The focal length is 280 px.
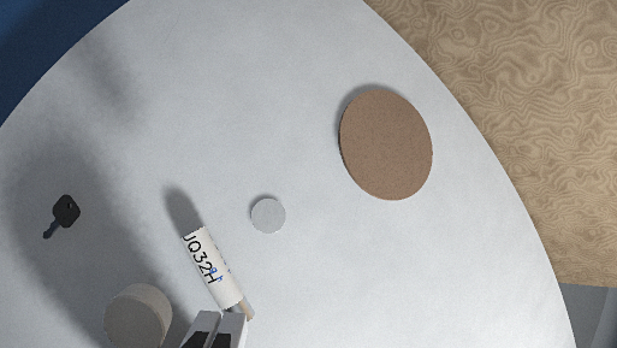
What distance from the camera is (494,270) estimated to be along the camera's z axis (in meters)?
0.250

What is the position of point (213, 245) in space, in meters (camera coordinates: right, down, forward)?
(-0.057, 0.043, 0.157)

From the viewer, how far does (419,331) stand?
21.0 cm

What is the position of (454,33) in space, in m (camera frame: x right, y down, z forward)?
(0.267, -0.253, 0.418)

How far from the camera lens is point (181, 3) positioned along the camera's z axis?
0.600ft

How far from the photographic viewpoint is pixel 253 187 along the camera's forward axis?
18.3 cm

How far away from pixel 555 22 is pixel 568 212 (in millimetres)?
453

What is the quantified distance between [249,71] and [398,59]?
5.54 inches

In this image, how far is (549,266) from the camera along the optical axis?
0.981 feet

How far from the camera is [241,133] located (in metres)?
0.185

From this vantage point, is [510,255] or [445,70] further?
[445,70]

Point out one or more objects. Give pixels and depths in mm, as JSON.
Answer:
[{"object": "key", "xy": [63, 214], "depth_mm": 134}, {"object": "coaster", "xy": [385, 145], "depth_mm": 216}, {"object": "battery", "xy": [215, 272], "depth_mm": 151}, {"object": "cylinder", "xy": [137, 319], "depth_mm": 119}, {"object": "coin", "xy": [268, 216], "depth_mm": 182}]

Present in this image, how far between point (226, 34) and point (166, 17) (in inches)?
2.09

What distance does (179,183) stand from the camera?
16.8 centimetres

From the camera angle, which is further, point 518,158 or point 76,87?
point 518,158

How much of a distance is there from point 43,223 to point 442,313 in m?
0.336

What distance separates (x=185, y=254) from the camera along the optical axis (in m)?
0.163

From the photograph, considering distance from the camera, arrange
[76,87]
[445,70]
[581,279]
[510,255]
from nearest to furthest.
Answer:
[76,87] < [510,255] < [445,70] < [581,279]
